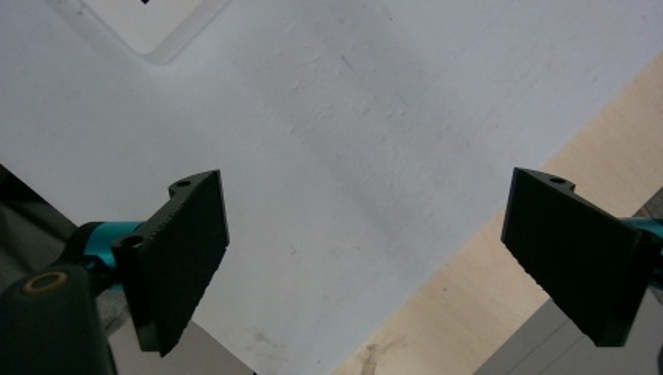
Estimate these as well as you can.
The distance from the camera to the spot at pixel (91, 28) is 24.1 centimetres.
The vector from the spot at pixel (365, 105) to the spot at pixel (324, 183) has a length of 7.0 centimetres.
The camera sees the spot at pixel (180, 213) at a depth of 7.7 centimetres.
